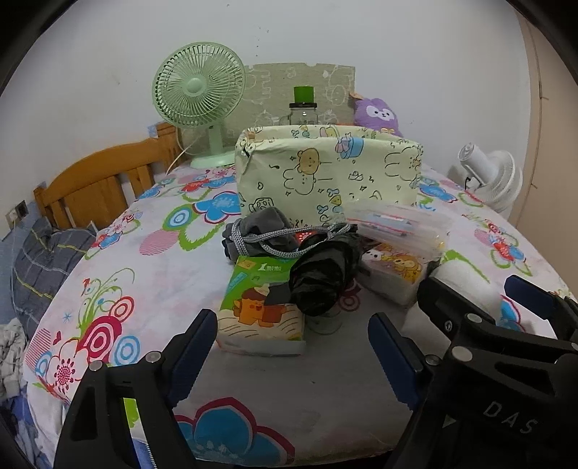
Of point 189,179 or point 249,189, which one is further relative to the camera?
point 189,179

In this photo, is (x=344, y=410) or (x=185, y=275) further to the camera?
(x=185, y=275)

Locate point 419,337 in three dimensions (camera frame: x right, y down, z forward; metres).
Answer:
(0.087, 0.058, 0.124)

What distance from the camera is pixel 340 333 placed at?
0.136 meters

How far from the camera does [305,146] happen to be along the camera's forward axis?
6.73 inches

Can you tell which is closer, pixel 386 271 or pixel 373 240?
pixel 386 271

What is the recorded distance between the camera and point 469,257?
18.7 centimetres

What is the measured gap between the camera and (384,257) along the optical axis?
16.1 centimetres

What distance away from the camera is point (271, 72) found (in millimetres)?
497

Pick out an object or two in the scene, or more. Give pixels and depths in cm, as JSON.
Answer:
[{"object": "black folded umbrella", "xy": [322, 277], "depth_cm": 11.0}, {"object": "bear-print tissue pack", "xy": [397, 274], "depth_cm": 13.9}, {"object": "green lid", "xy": [304, 95], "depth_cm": 44.9}, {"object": "green tissue pack", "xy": [259, 310], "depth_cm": 12.4}, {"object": "pale yellow cartoon-print fabric box", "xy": [326, 173], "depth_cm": 19.1}, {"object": "green fan", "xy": [198, 97], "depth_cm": 35.1}]

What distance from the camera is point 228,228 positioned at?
0.174 metres

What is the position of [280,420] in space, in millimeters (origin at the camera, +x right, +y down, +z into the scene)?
(-6, 88, 92)

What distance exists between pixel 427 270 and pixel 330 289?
88mm

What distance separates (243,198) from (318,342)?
0.137 meters

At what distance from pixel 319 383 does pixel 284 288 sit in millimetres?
61

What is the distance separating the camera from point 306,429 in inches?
3.44

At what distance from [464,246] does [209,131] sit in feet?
1.930

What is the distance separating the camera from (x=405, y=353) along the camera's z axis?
71 mm
